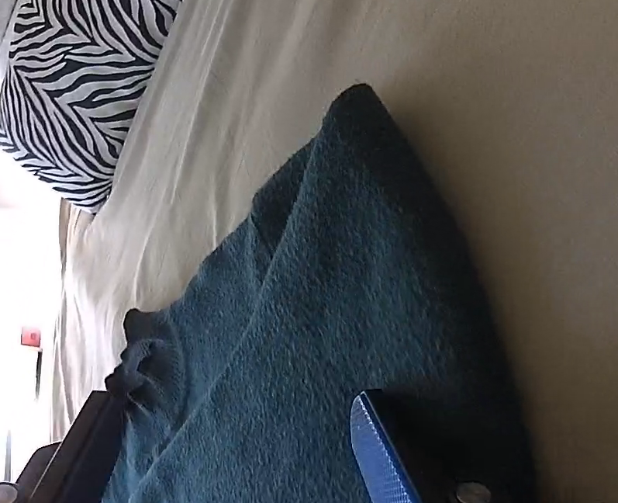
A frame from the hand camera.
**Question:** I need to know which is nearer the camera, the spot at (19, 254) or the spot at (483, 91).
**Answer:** Comparing the spot at (19, 254) with the spot at (483, 91), the nearer to the camera is the spot at (483, 91).

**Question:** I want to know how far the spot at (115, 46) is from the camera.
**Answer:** In camera coordinates, the spot at (115, 46) has a depth of 63.1 centimetres.

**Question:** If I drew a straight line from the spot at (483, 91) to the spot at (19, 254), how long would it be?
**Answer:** Taking depth into account, the spot at (483, 91) and the spot at (19, 254) are 274.2 centimetres apart.

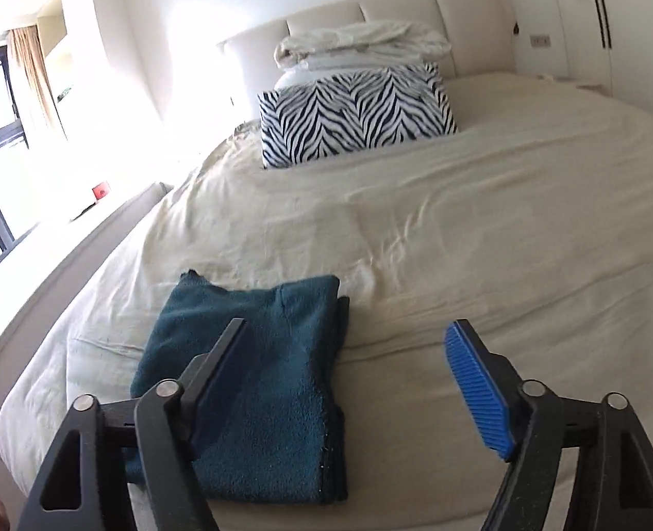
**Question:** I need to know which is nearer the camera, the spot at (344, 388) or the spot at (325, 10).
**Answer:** Comparing the spot at (344, 388) with the spot at (325, 10), the nearer to the camera is the spot at (344, 388).

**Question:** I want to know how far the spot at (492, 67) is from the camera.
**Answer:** In camera coordinates, the spot at (492, 67) has a depth of 190.2 centimetres.

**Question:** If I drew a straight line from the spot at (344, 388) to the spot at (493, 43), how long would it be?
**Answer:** Taking depth into account, the spot at (344, 388) and the spot at (493, 43) are 265.8 centimetres apart.

